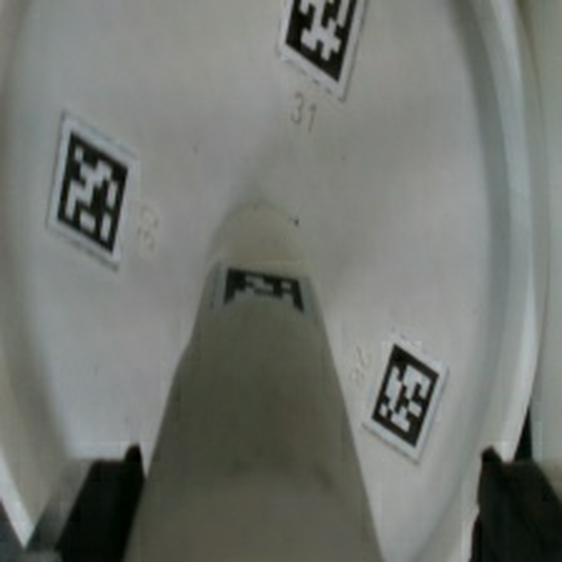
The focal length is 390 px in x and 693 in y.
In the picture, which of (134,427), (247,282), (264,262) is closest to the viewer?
(247,282)

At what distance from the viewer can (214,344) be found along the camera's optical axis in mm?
76

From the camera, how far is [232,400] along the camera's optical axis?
0.064m

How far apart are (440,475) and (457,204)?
2.50 inches

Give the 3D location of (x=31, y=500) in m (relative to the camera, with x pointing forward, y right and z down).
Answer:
(0.145, -0.093, 0.046)

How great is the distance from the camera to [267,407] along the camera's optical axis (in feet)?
0.202

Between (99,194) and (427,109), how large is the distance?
0.115 m

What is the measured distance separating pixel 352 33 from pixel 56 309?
118mm

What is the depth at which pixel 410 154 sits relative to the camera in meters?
0.141

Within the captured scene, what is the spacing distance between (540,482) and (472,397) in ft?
0.285

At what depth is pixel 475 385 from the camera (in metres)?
0.157

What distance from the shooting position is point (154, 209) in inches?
5.51

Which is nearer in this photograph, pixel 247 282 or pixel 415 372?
pixel 247 282

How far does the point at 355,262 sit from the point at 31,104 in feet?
0.376

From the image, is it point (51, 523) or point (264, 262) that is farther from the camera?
point (264, 262)

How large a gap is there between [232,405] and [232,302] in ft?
0.090

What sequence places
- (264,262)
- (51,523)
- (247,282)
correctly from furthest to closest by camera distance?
1. (264,262)
2. (247,282)
3. (51,523)

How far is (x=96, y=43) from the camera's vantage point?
0.130 meters

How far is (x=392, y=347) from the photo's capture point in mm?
153

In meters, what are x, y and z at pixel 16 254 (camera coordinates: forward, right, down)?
(0.138, -0.093, -0.004)

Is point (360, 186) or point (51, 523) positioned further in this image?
point (360, 186)

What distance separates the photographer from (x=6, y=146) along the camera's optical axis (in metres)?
0.131

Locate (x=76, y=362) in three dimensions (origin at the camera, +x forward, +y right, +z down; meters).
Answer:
(0.148, -0.077, 0.018)
